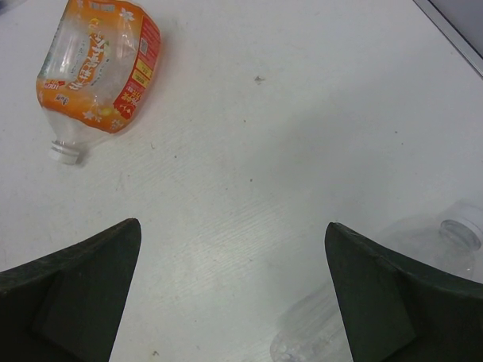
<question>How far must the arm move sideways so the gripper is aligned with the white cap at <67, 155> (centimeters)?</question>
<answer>Left by 19.5cm.</answer>
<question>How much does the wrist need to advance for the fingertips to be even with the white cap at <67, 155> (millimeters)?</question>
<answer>About 179mm.</answer>
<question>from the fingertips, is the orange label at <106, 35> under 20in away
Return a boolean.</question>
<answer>True</answer>
